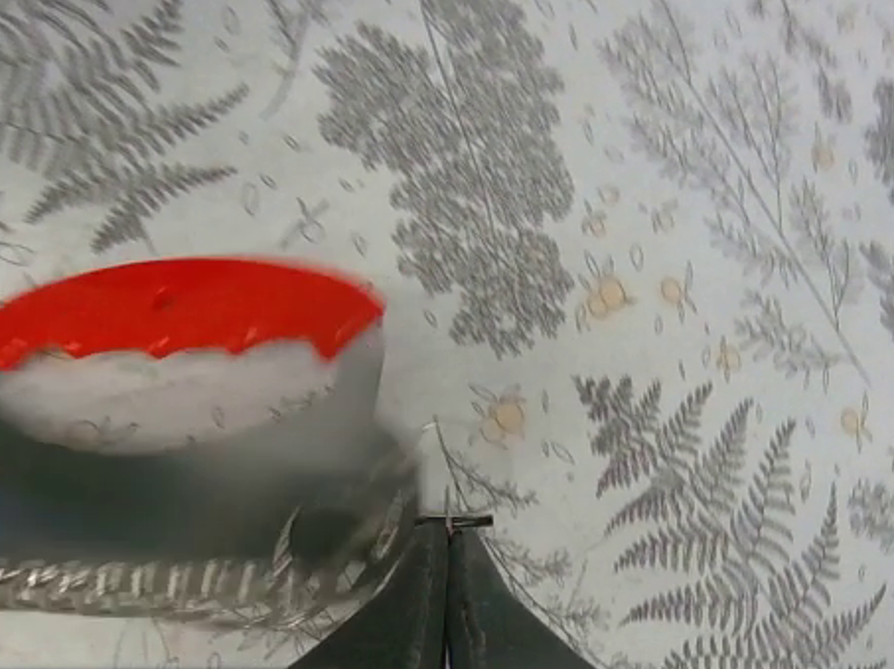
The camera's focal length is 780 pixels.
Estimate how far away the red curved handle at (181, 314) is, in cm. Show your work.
True size ≈ 2.7 cm
Endpoints: (180, 259), (183, 349)
Size in the image = sqrt((183 - 180)^2 + (349 - 259)^2) = 90 px
Distance from the camera = focal length * true size / size in the image = 780 * 2.7 / 90 = 23.4 cm
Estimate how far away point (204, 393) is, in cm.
22.6
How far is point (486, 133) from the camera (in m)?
0.263
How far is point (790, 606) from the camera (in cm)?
27.5
